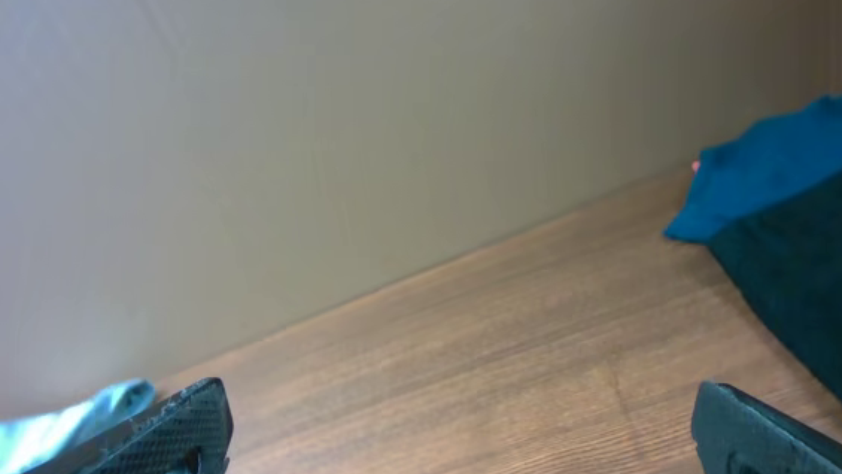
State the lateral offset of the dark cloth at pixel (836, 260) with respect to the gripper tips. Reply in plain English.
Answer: 10.2 in to the right or so.
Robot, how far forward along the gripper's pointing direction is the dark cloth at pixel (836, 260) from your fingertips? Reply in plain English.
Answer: Looks like 9.1 in.
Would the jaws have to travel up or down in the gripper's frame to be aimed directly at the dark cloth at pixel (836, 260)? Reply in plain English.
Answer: It's down.
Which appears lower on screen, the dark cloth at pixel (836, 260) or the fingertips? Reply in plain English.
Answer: The fingertips are lower in the photo.
